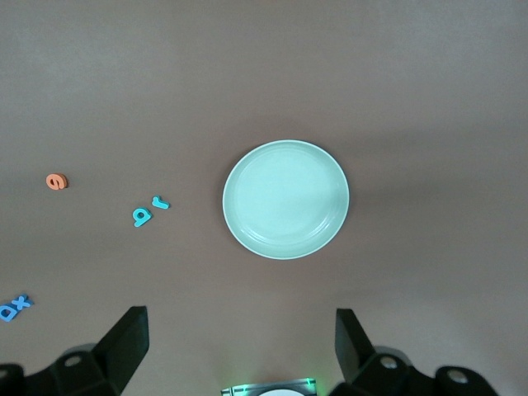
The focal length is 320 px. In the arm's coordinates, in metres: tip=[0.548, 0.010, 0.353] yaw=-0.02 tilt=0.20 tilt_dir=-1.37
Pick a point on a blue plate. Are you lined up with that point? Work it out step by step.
Blue plate: at (286, 195)
Where the gripper would land: (246, 169)
Gap right in the image ≈ 0.064 m
Gap up in the image ≈ -0.047 m
Image right, in the arm's axes = (cos(yaw), sin(yaw)) = (cos(-0.02), sin(-0.02)) = (1.000, -0.020)
Image up, in the arm's axes = (-sin(yaw), cos(yaw)) = (0.020, 1.000)
Move = gap right * image right + gap up * image up = 0.064 * (1.000, -0.020) + (-0.047) * (0.020, 1.000) = (0.063, -0.048) m
Goal = tip + move = (0.548, 0.010) + (0.063, -0.048) = (0.611, -0.038) m
Length of the move = sqrt(0.063^2 + (-0.048)^2) = 0.079 m
Lined up (within 0.02 m)? 0.079 >= 0.02, so no
